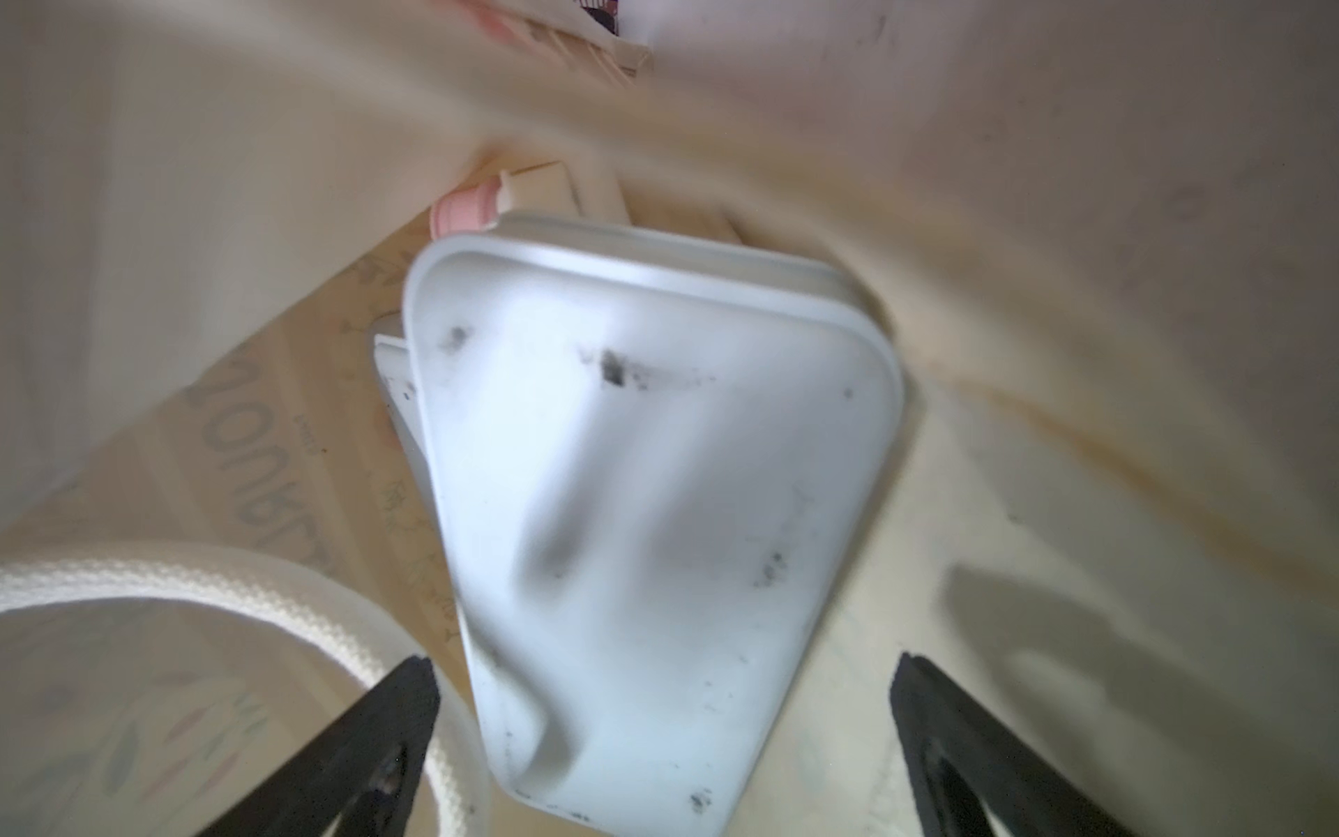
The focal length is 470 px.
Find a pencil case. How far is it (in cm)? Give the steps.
Position in the image: (653, 506)
Endpoints: (421, 445), (833, 590)
Size in pixels = sqrt((833 - 421)^2 + (590 - 445)^2) = 437 px
True size: about 9.4 cm
Distance from the camera = focal length * true size / size in pixels = 470 * 9.4 / 437 = 10.1 cm
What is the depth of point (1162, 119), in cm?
6.4
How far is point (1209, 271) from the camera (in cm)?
6.1
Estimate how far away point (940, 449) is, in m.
0.10
